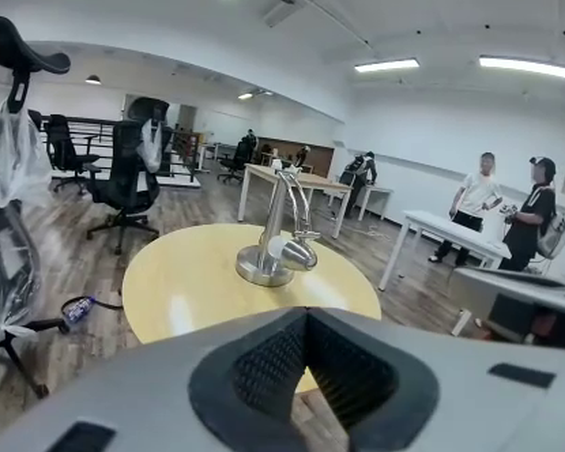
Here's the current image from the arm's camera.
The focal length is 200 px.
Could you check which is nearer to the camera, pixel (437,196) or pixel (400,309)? Pixel (400,309)
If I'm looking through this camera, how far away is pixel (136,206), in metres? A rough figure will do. About 1.5 m
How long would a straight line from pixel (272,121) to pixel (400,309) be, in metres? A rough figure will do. About 5.6 m
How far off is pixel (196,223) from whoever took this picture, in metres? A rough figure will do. About 2.3 m
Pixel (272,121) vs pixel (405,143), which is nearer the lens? Pixel (405,143)
